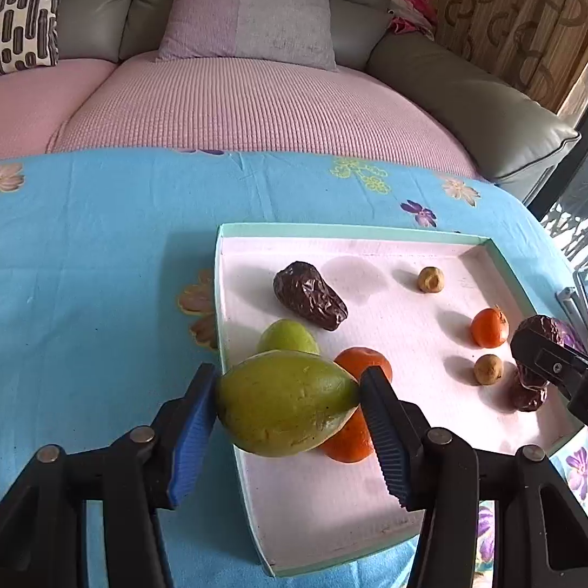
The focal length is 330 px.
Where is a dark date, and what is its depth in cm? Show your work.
Location: (300, 286)
Opposite edges: (284, 268), (334, 329)
Size in the image = √((334 − 284)² + (329 − 268)²) = 79 px
Physical size ≈ 5.4 cm
Depth = focal length × physical size ÷ size in the image = 330 × 5.4 ÷ 79 = 22.6 cm
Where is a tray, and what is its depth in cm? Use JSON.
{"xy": [315, 511], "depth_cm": 15.8}
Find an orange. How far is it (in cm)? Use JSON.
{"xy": [348, 445], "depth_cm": 16.2}
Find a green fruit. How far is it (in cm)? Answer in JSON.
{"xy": [282, 401], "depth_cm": 9.7}
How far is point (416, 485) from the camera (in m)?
0.060
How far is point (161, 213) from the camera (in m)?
0.276
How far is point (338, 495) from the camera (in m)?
0.166
